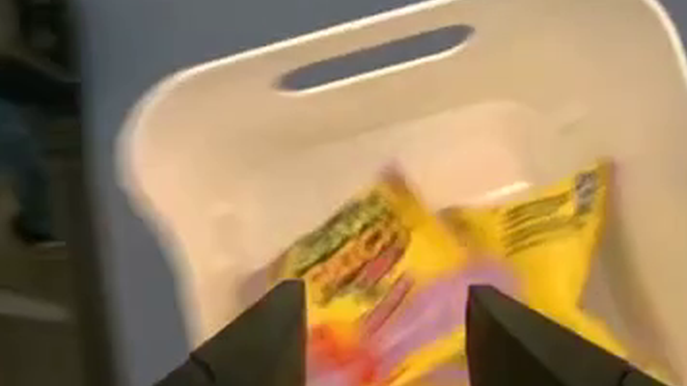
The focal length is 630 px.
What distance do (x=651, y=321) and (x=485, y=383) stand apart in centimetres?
11.8

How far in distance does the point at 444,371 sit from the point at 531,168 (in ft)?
0.255

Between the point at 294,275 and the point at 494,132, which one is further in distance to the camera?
the point at 494,132

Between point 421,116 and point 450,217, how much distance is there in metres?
0.046

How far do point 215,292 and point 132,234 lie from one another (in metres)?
0.065

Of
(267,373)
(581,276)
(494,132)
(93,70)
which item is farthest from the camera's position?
(93,70)

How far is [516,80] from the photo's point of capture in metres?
0.208

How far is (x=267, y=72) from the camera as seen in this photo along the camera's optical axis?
166 millimetres

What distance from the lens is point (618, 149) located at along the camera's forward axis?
0.181 metres

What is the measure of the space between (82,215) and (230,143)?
0.262 feet

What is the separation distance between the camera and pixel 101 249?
23.6 cm

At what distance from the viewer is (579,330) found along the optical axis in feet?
0.570

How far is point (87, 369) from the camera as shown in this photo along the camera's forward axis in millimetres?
229

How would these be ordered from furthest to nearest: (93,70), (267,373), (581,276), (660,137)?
(93,70) > (581,276) > (660,137) > (267,373)

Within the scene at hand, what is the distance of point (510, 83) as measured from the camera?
0.209 m

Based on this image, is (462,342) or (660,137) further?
(462,342)

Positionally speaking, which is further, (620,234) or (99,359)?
(99,359)

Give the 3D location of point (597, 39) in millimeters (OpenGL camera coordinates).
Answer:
(68, 41, -168)

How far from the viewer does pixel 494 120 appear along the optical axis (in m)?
0.225

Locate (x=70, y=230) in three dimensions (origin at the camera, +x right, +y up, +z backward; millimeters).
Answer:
(-104, -14, -237)

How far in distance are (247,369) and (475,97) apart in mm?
165

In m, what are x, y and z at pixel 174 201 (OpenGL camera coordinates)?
(-0.046, -0.002, -0.170)

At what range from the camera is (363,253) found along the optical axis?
0.190 m
